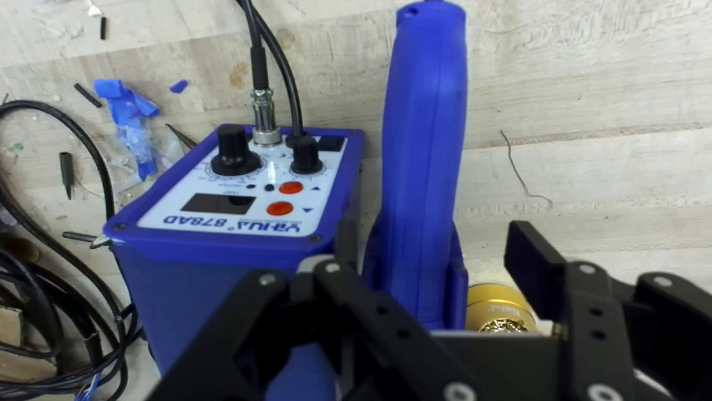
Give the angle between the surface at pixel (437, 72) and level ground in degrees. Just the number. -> 34
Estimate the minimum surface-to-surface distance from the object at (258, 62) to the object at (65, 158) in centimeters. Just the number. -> 17.7
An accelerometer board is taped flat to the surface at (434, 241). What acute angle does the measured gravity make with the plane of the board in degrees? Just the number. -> 68
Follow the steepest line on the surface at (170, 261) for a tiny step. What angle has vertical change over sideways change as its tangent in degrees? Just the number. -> 1
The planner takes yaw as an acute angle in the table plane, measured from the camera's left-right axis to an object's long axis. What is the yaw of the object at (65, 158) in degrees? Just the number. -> 77
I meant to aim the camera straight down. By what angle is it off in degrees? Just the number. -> 30
